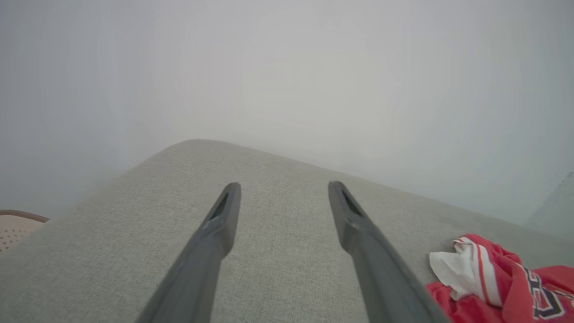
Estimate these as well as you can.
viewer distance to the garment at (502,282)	20.9 centimetres
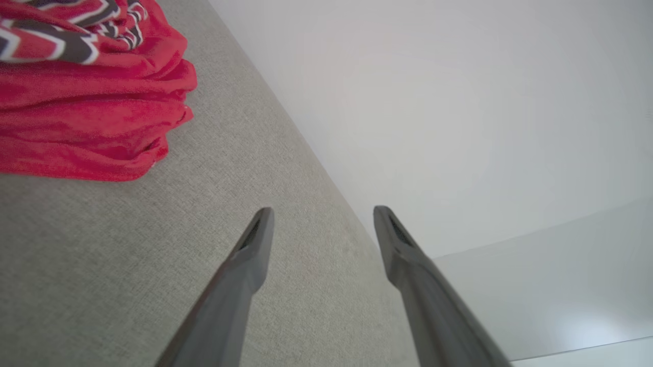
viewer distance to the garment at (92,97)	12.8 centimetres
